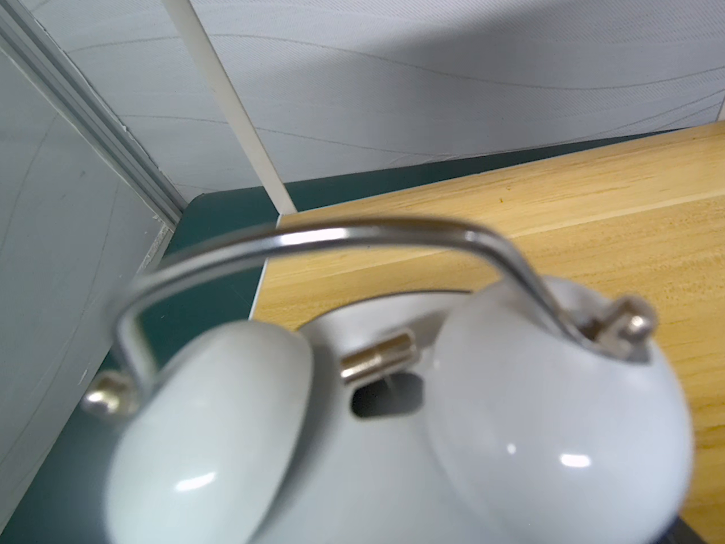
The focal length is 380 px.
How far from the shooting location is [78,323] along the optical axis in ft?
1.68

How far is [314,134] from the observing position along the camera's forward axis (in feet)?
1.75

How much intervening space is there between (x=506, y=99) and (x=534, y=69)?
1.73 inches

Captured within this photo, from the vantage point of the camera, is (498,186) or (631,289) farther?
(498,186)

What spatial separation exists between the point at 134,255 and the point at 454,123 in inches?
18.48

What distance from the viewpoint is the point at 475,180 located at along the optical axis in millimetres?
238

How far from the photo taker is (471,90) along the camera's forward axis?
1.495ft

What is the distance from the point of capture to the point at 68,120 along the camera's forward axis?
53.1 centimetres

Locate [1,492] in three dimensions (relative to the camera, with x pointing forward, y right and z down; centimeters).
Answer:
(42.6, -34.3, 20.0)

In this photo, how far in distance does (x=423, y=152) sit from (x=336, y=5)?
0.19 m

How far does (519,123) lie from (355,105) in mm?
211

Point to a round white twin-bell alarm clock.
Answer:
(549, 428)

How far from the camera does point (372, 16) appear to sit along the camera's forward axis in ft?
1.38

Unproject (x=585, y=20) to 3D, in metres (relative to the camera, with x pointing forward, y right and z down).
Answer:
(0.383, 0.240, -0.251)

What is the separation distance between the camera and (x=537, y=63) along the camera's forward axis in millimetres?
422

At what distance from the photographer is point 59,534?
1.182 feet

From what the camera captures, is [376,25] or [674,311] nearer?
[674,311]

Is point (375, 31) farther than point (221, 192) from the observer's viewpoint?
No
